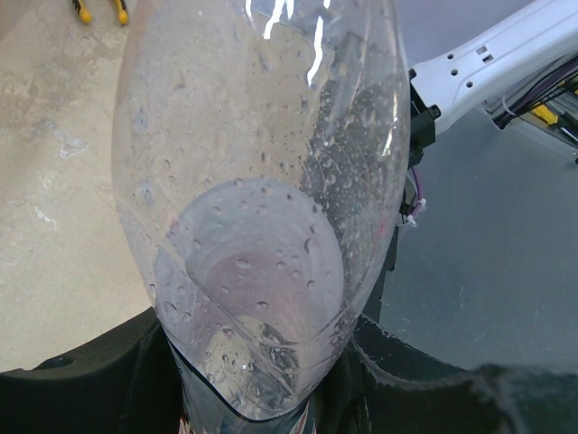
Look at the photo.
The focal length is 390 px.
Q1. depth of the bottle at (259, 181)
A1. Roughly 83 mm

Q2. depth of the point at (440, 168)
A2. Roughly 586 mm

Q3. depth of the point at (465, 226)
A3. Roughly 555 mm

Q4. depth of the point at (477, 207)
A4. Roughly 582 mm

